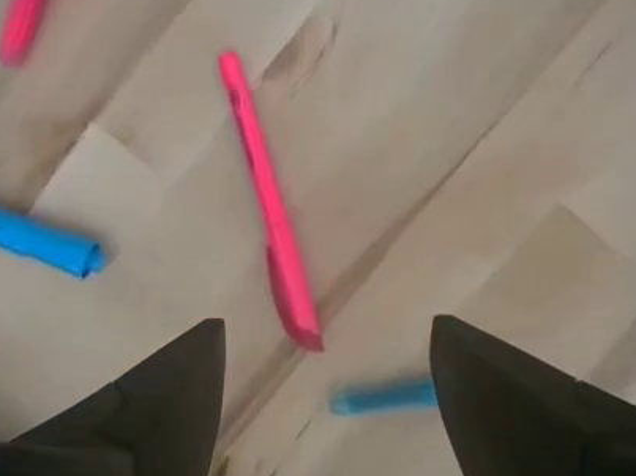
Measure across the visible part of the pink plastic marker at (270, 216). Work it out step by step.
Actual size ≈ 13.8 cm
Edges: (224, 52), (307, 349)
Size in the image = sqrt((307 - 224)^2 + (349 - 52)^2) = 308 px
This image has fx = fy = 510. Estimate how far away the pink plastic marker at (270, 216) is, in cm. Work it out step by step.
Depth = focal length * actual size / size in the image = 510 * 13.8 / 308 = 22.9 cm
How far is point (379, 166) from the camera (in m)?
0.229
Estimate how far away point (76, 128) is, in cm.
22.6
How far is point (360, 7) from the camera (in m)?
0.215
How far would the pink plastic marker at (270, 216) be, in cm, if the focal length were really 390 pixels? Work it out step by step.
Depth = focal length * actual size / size in the image = 390 * 13.8 / 308 = 17.5 cm
